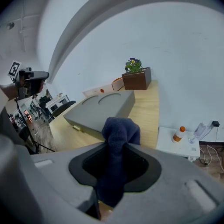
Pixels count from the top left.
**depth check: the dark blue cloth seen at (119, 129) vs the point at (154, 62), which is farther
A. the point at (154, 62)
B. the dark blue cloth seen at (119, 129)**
A

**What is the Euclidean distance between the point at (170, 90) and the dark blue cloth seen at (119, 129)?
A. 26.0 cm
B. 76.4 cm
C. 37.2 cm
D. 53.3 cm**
D

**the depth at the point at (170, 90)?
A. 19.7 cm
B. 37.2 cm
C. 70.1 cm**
B

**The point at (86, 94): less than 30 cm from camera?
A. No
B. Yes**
A

